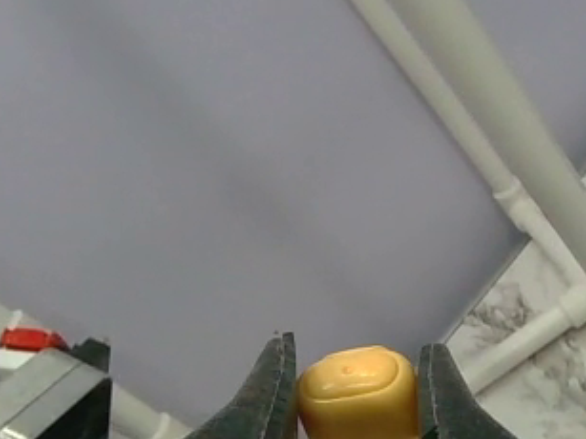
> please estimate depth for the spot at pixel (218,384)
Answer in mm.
Looks like 708 millimetres.
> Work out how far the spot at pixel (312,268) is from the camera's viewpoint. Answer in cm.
72.7 centimetres.
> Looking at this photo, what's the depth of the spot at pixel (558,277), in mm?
Approximately 698 millimetres.
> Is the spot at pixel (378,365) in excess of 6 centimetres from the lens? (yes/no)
yes
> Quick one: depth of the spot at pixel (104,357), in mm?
About 254 millimetres.
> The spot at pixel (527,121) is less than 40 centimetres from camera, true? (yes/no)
yes
